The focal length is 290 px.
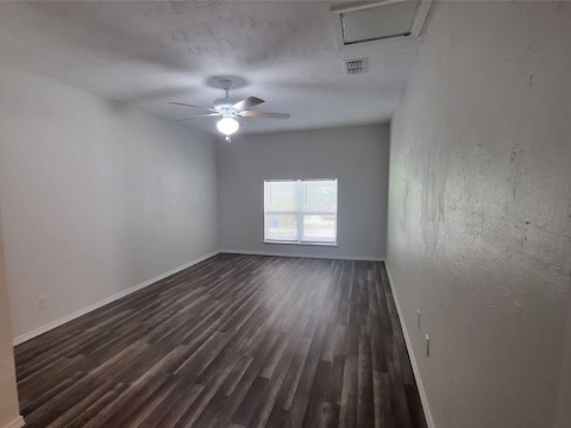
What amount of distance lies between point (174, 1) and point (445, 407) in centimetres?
263

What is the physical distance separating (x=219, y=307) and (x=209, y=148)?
366 cm

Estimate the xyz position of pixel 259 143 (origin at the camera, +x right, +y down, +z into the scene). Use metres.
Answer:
(-0.57, -1.49, 6.15)

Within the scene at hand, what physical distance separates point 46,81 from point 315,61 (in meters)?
2.65

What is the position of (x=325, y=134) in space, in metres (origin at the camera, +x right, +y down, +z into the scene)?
(0.75, -1.55, 5.86)

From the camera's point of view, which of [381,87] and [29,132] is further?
[381,87]

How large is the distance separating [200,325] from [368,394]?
1710 millimetres

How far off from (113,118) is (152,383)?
3148 mm

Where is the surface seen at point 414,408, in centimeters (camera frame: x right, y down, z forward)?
(79, 122, 192)

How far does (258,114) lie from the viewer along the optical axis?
3294 millimetres

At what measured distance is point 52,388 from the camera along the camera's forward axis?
195 cm

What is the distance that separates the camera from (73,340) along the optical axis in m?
2.60

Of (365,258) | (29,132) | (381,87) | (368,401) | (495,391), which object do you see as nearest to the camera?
(495,391)

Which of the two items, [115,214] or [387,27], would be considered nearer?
[387,27]

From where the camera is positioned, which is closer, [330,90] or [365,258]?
[330,90]

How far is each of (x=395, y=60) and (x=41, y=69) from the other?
323cm

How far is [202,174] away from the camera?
5766 millimetres

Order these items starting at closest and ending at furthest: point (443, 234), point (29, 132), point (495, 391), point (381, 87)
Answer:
point (495, 391) → point (443, 234) → point (29, 132) → point (381, 87)

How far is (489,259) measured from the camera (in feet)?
3.36

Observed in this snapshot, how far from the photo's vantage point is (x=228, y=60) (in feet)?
8.31

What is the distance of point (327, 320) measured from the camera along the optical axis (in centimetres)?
317

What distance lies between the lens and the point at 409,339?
2.56m

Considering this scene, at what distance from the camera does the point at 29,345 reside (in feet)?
8.18
